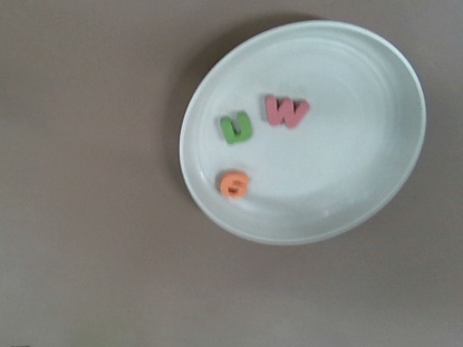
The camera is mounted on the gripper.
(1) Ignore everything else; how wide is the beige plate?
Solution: ~196 millimeters.
